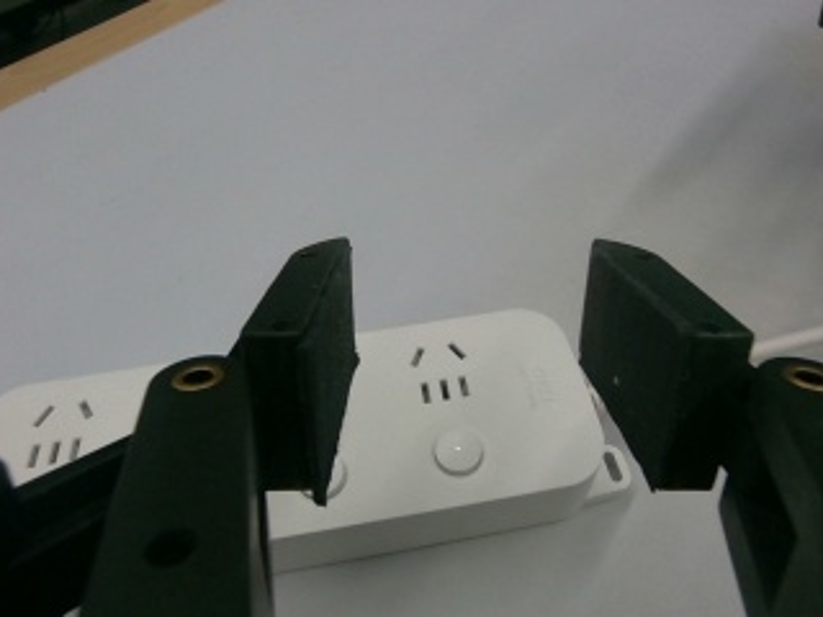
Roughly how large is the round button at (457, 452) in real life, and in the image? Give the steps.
True size ≈ 1.4 cm
Edge pixels: (435, 452), (482, 452)
Size in pixels = 482 - 435 = 47 px
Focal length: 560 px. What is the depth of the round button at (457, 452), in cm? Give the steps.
Depth = focal length * true size / size in pixels = 560 * 1.4 / 47 = 16.7 cm
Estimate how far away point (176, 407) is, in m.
0.07
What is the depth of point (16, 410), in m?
0.19
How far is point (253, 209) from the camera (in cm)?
28.9
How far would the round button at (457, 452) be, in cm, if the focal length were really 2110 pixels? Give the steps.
Depth = focal length * true size / size in pixels = 2110 * 1.4 / 47 = 62.9 cm
